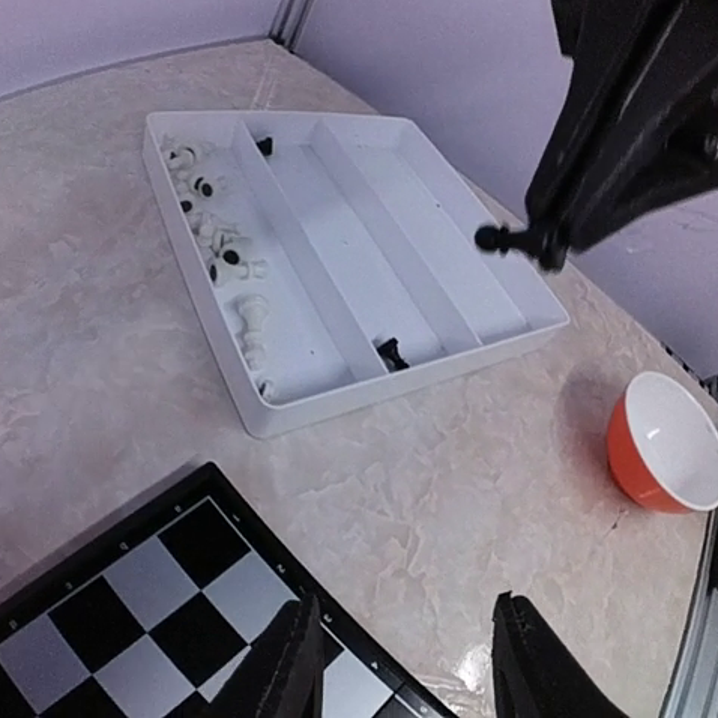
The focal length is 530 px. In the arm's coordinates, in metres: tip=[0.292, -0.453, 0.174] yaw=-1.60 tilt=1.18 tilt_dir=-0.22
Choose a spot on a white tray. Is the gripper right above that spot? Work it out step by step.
White tray: pixel (359, 215)
Going straight down, the gripper lands at: (260, 675)
Gap right in the picture ~ 0.034 m
Gap up in the picture ~ 0.337 m
Picture right, in the arm's axes = (cos(yaw), sin(yaw)) = (cos(-1.60), sin(-1.60)) = (-0.029, -1.000)
Picture up, in the arm's axes = (-sin(yaw), cos(yaw)) = (1.000, -0.029)
Move = gap right * picture right + gap up * picture up = 0.034 * (-0.029, -1.000) + 0.337 * (1.000, -0.029) = (0.336, -0.044) m
New position = tip + move = (0.292, -0.453) + (0.336, -0.044) = (0.628, -0.497) m
Distance to move = sqrt(0.336**2 + (-0.044)**2) = 0.339 m
Lined up (within 0.02 m)? 0.339 >= 0.02, so no
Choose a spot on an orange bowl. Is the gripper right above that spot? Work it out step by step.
Orange bowl: pixel (666, 454)
Going straight down, the gripper lands at: (260, 675)
Gap right in the picture ~ 0.300 m
Gap up in the picture ~ 0.163 m
Picture right, in the arm's axes = (cos(yaw), sin(yaw)) = (cos(-1.60), sin(-1.60)) = (-0.029, -1.000)
Picture up, in the arm's axes = (-sin(yaw), cos(yaw)) = (1.000, -0.029)
Move = gap right * picture right + gap up * picture up = 0.300 * (-0.029, -1.000) + 0.163 * (1.000, -0.029) = (0.154, -0.305) m
New position = tip + move = (0.292, -0.453) + (0.154, -0.305) = (0.446, -0.758) m
Distance to move = sqrt(0.154**2 + (-0.305)**2) = 0.342 m
Lined up (within 0.02 m)? 0.342 >= 0.02, so no
